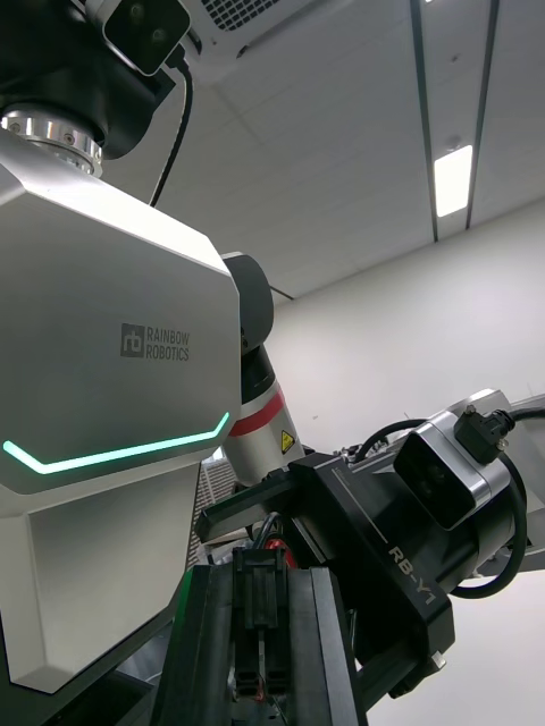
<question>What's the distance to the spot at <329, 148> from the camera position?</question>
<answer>294.9 cm</answer>
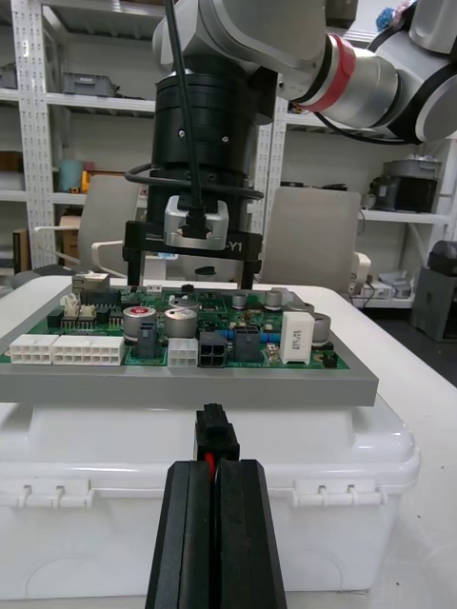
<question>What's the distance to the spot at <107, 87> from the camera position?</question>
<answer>207.9 cm</answer>
